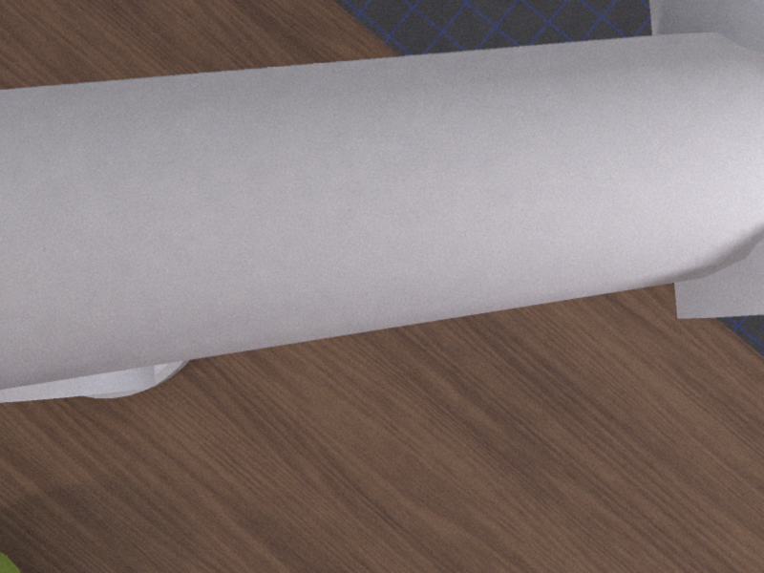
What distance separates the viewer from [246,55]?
782 millimetres

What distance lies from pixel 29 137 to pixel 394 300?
0.260 feet

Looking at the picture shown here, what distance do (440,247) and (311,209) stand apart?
2.9cm

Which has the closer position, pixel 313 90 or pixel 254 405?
pixel 313 90

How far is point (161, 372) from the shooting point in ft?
2.450

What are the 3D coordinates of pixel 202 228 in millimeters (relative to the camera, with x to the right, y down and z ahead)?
(-33, -10, 291)

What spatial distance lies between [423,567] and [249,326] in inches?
19.38

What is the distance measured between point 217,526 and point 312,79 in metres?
0.496

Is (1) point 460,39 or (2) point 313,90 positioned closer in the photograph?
(2) point 313,90

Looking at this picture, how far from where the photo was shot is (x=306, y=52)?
782mm

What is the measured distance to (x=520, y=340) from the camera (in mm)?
781

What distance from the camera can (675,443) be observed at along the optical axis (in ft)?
2.560

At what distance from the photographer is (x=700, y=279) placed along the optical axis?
0.368 meters

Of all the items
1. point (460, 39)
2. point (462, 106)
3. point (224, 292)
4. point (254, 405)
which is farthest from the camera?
point (460, 39)

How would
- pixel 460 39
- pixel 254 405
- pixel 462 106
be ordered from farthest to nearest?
1. pixel 460 39
2. pixel 254 405
3. pixel 462 106

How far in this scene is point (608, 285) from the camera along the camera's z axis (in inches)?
13.69

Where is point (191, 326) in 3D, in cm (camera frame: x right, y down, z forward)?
(-3.6, 0.7, 30.0)

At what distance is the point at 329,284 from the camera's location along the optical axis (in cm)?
30.7

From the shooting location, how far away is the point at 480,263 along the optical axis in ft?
1.051

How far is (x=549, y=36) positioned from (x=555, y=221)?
43.53 inches

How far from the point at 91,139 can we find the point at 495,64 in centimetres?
8.9

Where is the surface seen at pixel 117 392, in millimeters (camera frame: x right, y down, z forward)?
(-123, 50, 748)
